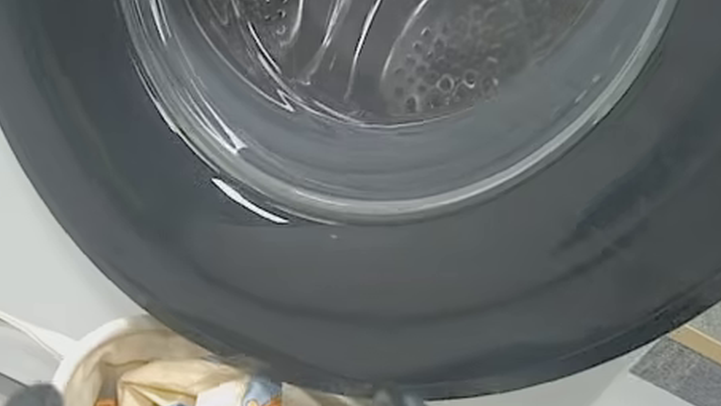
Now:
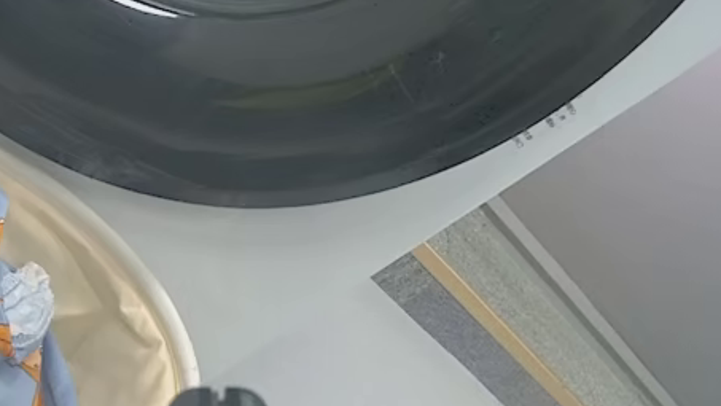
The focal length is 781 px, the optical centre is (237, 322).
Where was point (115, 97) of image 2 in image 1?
[346, 273]
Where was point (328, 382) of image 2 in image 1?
out of view
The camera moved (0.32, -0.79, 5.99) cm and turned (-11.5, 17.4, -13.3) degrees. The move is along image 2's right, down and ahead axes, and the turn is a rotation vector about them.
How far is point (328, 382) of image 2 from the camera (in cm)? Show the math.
In image 1: out of view, so can't triangulate
Depth ≈ 100.1 cm
